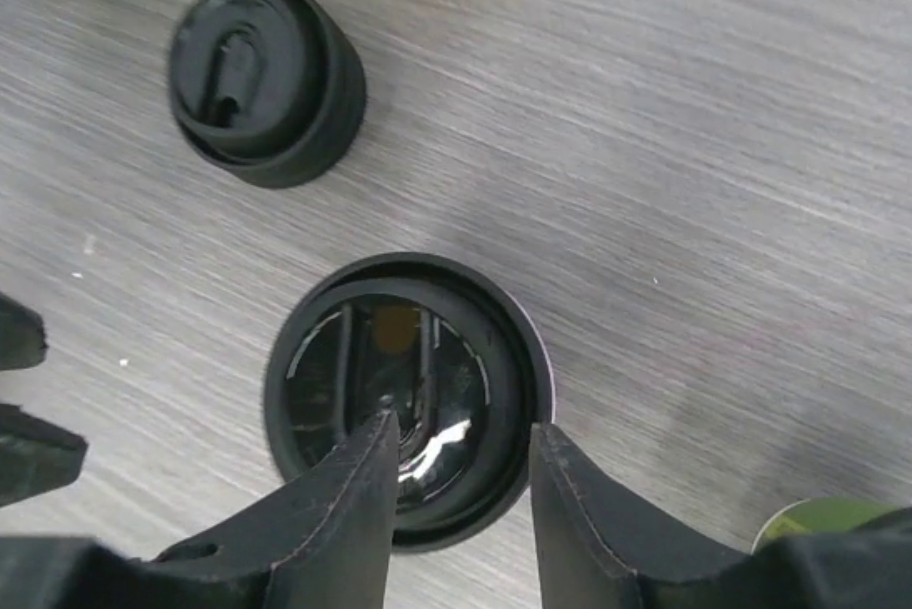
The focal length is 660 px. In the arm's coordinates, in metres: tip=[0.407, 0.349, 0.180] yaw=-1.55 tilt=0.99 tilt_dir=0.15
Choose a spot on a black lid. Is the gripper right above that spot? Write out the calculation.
Black lid: at (267, 87)
Where the gripper would land: (481, 440)
Error right in the picture ≈ -0.111 m
Error up in the picture ≈ 0.151 m
Picture right, in the arm's axes = (cos(yaw), sin(yaw)) = (cos(-1.55), sin(-1.55)) = (0.021, -1.000)
Picture up, in the arm's axes = (-sin(yaw), cos(yaw)) = (1.000, 0.021)
Move = error right × picture right + error up × picture up = -0.111 × (0.021, -1.000) + 0.151 × (1.000, 0.021) = (0.149, 0.114) m
New position = tip + move = (0.407, 0.349) + (0.149, 0.114) = (0.556, 0.463) m
Distance to move = √(0.149² + 0.114²) = 0.188 m
Lined up (within 0.02 m)? 0.188 ≥ 0.02, so no
